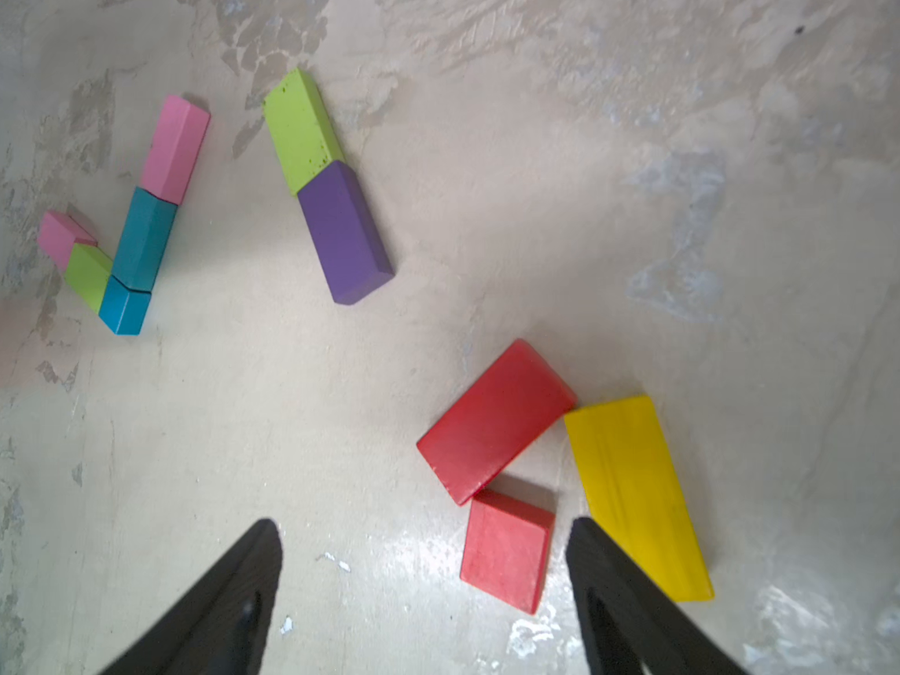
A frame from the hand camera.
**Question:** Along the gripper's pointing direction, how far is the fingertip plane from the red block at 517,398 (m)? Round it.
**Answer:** ~0.06 m

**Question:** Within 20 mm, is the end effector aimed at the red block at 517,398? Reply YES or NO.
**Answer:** NO

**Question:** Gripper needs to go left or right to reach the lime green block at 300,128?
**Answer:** left

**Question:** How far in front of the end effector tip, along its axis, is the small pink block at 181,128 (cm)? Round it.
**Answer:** ~21 cm

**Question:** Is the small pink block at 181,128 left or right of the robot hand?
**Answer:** left

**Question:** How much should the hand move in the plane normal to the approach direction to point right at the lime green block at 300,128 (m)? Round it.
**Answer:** 0.07 m to the left, then 0.08 m up

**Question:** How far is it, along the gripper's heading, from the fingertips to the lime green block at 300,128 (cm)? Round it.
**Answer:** ~16 cm

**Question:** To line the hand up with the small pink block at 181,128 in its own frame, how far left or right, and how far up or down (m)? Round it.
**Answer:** 0.16 m to the left, then 0.08 m up

